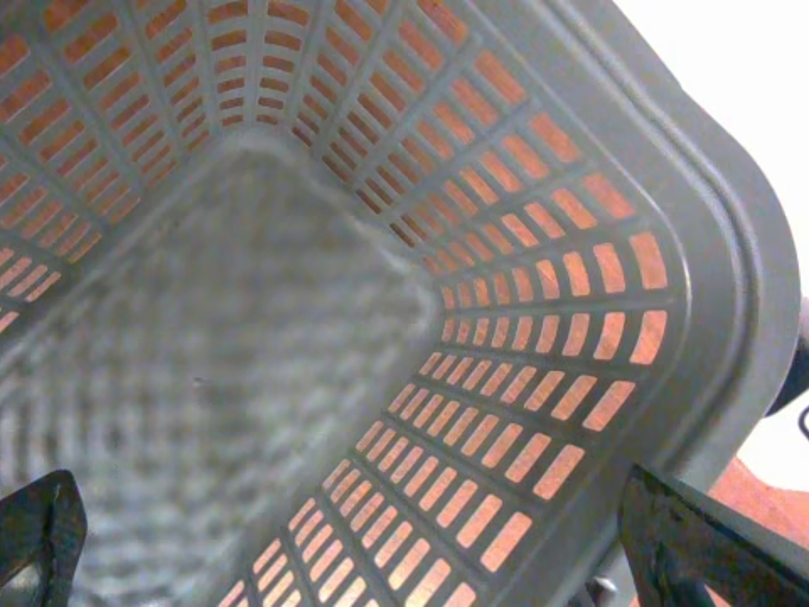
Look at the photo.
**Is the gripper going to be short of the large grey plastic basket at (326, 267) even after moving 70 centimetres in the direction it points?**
nope

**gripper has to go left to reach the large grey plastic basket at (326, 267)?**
yep

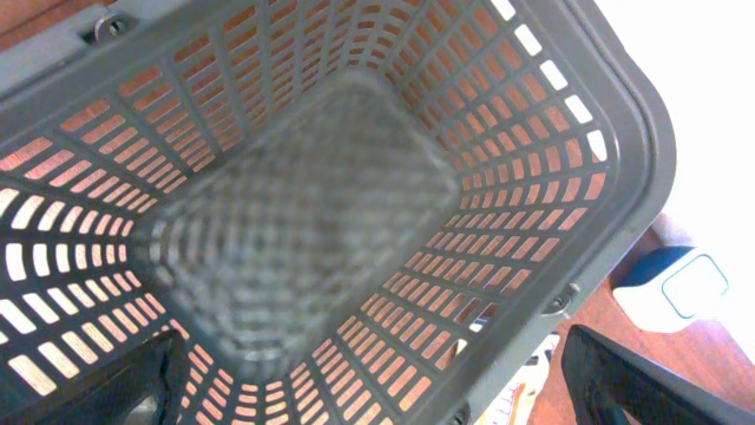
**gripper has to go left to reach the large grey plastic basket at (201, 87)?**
yep

